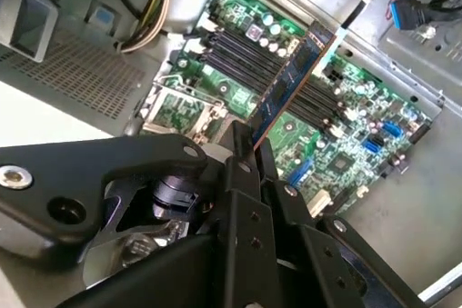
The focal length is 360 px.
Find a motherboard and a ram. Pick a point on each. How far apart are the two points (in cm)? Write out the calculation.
Motherboard: pixel (358, 86), depth ≈ 32.6 cm
Ram: pixel (295, 69), depth ≈ 14.5 cm
Offset across the image ≈ 9.5 cm
Depth offset = 32.6 − 14.5 = 18.1 cm
Distance = √(offset across the image² + depth offset²) = √(9.5² + 18.1²) = 20.4 cm
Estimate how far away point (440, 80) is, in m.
0.231
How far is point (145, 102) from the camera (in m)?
0.308
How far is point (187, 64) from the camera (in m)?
0.321
